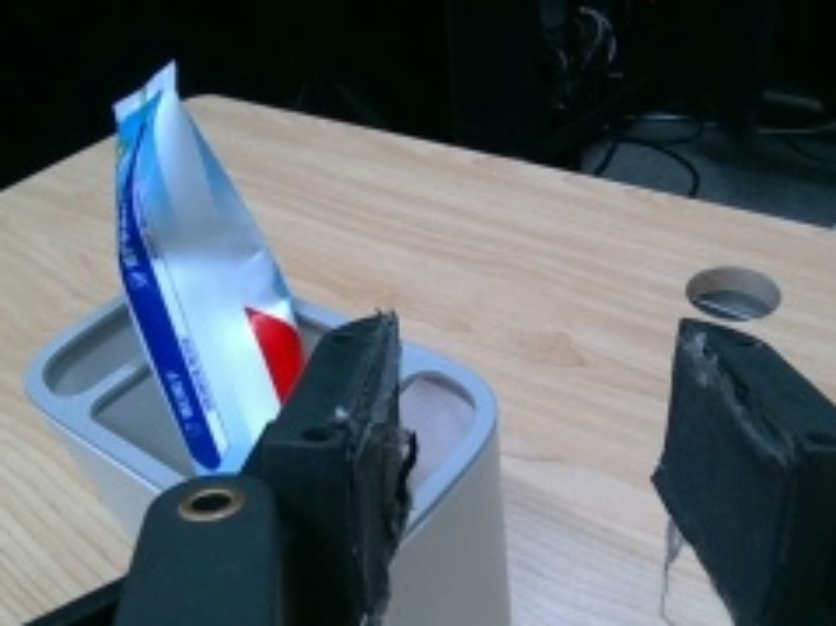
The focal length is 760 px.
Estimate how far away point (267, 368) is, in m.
0.235
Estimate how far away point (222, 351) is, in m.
0.229
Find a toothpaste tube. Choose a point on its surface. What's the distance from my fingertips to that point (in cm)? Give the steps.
Where the fingertips would meet: pixel (534, 397), depth ≈ 11.2 cm
Toothpaste tube: pixel (201, 274), depth ≈ 22.8 cm
Ahead = object depth − fingertip depth = 22.8 − 11.2 = 11.6 cm
Right of the fingertips ≈ -9.1 cm
Down from the fingertips ≈ -3.0 cm
Total distance = √(ahead² + right² + down²) = √(11.6² + (-9.1)² + (-3.0)²) = 15.0 cm
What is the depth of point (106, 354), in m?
0.260
